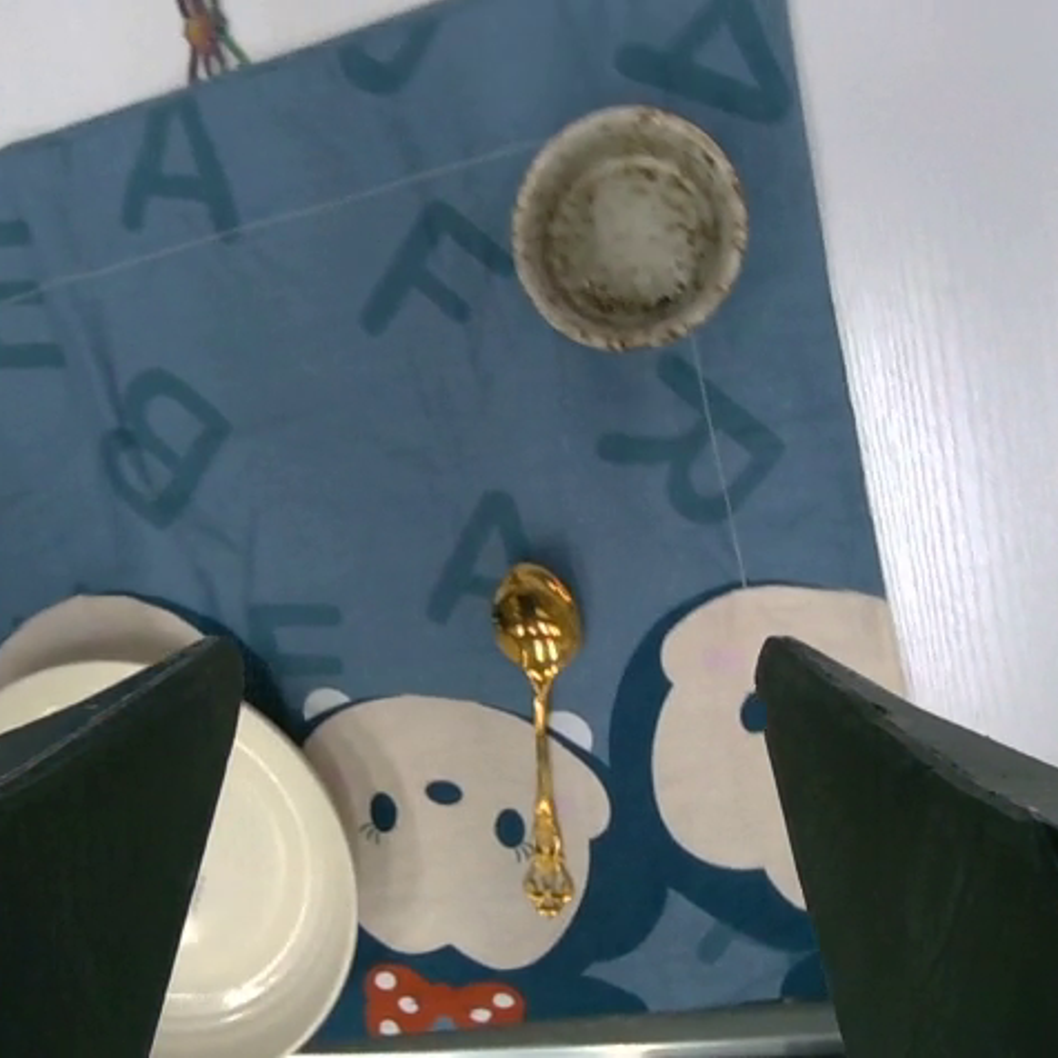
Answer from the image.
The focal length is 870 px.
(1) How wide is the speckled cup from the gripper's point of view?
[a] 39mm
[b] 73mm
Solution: [b]
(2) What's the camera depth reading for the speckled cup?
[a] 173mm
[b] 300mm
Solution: [b]
